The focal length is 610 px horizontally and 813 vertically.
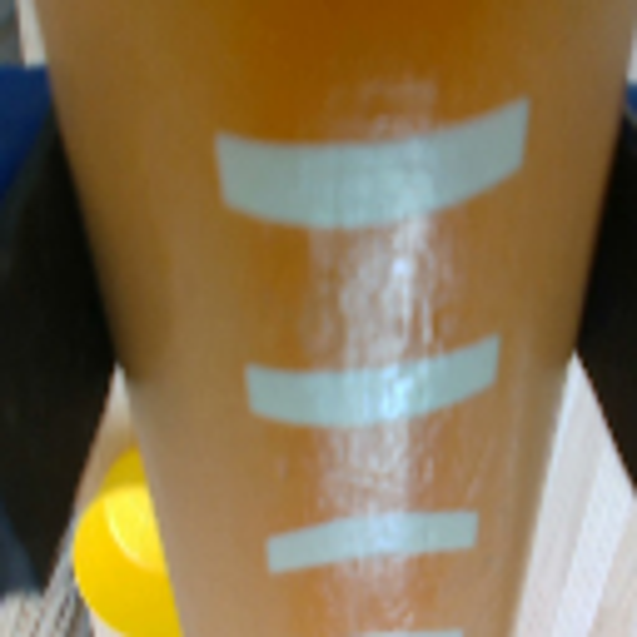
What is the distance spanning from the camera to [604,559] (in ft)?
1.619

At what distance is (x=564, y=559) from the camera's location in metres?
0.497

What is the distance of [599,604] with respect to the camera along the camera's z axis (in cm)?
51.9

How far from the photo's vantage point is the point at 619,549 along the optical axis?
489 millimetres

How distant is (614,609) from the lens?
1.701 feet

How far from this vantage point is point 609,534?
482mm
